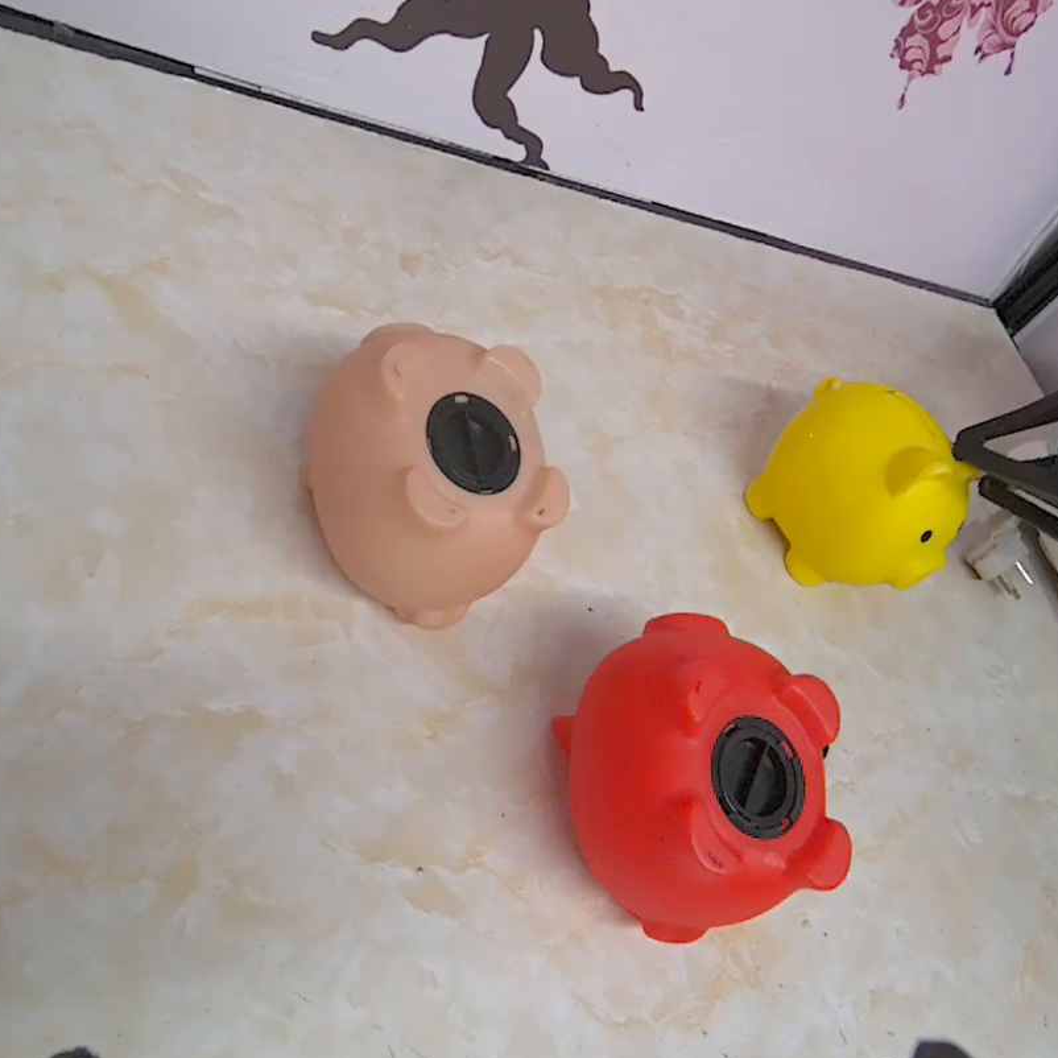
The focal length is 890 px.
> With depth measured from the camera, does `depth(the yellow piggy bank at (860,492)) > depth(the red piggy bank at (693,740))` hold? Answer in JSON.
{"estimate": "yes"}
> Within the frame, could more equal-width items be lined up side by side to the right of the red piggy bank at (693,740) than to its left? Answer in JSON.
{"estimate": "no"}
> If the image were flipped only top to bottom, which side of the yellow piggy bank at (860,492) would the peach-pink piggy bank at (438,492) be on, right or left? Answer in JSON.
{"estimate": "left"}
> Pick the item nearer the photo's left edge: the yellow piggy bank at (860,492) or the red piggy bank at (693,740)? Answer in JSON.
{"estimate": "the red piggy bank"}
